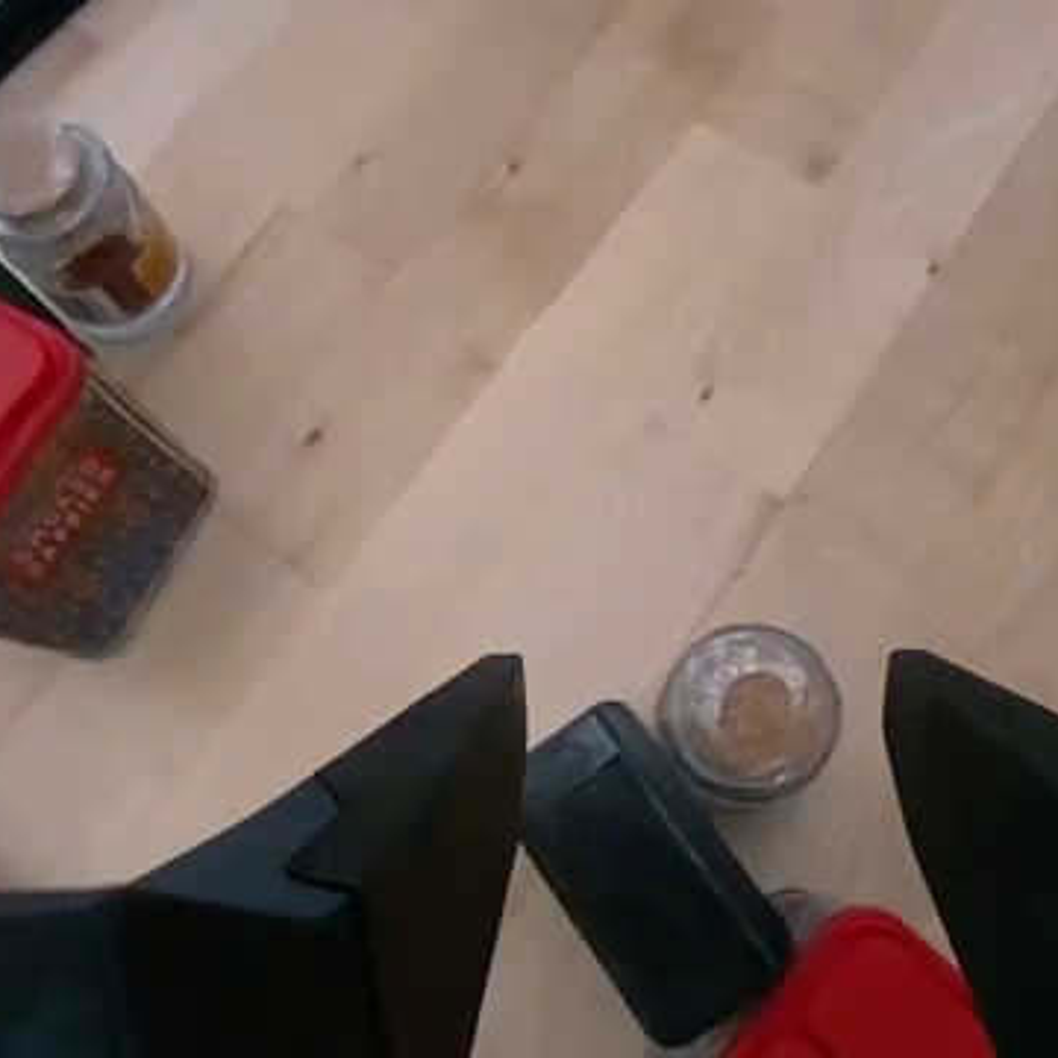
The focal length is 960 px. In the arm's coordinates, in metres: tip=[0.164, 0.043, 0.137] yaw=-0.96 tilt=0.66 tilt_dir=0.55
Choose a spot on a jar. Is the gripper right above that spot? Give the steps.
Jar: pixel (750, 715)
Going straight down, the gripper lands at: (643, 758)
Gap right in the image ≈ 0.025 m
Gap up in the image ≈ 0.012 m
Image right, in the arm's axes = (cos(yaw), sin(yaw)) = (cos(-0.96), sin(-0.96)) = (0.574, -0.819)
Image up, in the arm's axes = (-sin(yaw), cos(yaw)) = (0.819, 0.574)
Move = gap right × image right + gap up × image up = 0.025 × (0.574, -0.819) + 0.012 × (0.819, 0.574) = (0.024, -0.014) m
Goal = tip + move = (0.164, 0.043) + (0.024, -0.014) = (0.188, 0.029) m
Length of the move = √(0.024² + (-0.014)²) = 0.028 m
Lined up (within 0.02 m)? 0.028 ≥ 0.02, so no
